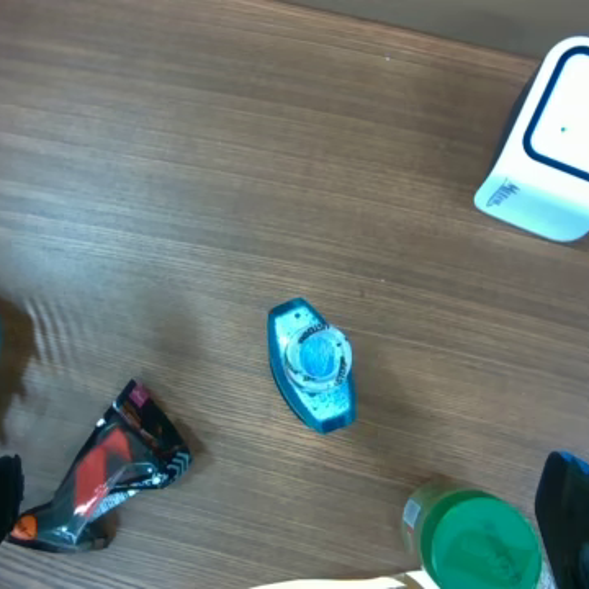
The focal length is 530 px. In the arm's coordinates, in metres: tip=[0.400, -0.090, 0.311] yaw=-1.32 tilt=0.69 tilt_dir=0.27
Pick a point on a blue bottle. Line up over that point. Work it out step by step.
Blue bottle: at (311, 352)
Where the gripper would land: (277, 437)
Offset right in the image: about 0.016 m
Offset up in the image: about 0.042 m
Image right, in the arm's axes = (cos(yaw), sin(yaw)) = (cos(-1.32), sin(-1.32)) = (0.248, -0.969)
Image up, in the arm's axes = (-sin(yaw), cos(yaw)) = (0.969, 0.248)
Move = offset right * image right + offset up * image up = 0.016 * (0.248, -0.969) + 0.042 * (0.969, 0.248) = (0.045, -0.005) m
Target = tip + move = (0.400, -0.090) + (0.045, -0.005) = (0.445, -0.095) m
Length of the move = sqrt(0.045^2 + (-0.005)^2) = 0.045 m
Lined up before the move (within 0.02 m)? 0.045 >= 0.02, so no
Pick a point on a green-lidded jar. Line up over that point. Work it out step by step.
Green-lidded jar: at (467, 532)
Where the gripper would land: (277, 437)
Offset right in the image: about 0.114 m
Offset up in the image: about -0.052 m
Image right, in the arm's axes = (cos(yaw), sin(yaw)) = (cos(-1.32), sin(-1.32)) = (0.248, -0.969)
Image up, in the arm's axes = (-sin(yaw), cos(yaw)) = (0.969, 0.248)
Move = offset right * image right + offset up * image up = 0.114 * (0.248, -0.969) + (-0.052) * (0.969, 0.248) = (-0.022, -0.123) m
Target = tip + move = (0.400, -0.090) + (-0.022, -0.123) = (0.378, -0.213) m
Length of the move = sqrt((-0.022)^2 + (-0.123)^2) = 0.125 m
Lined up before the move (within 0.02 m)? 0.125 >= 0.02, so no
